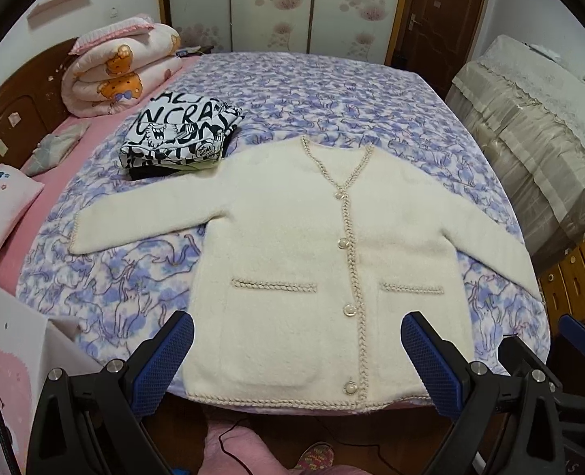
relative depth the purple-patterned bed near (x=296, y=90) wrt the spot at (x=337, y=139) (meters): 0.24
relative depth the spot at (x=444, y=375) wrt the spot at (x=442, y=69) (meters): -1.99
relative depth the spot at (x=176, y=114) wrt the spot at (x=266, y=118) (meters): -0.15
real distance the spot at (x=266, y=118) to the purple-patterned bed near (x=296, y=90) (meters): 0.30
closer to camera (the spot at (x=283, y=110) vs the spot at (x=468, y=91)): spot at (x=283, y=110)
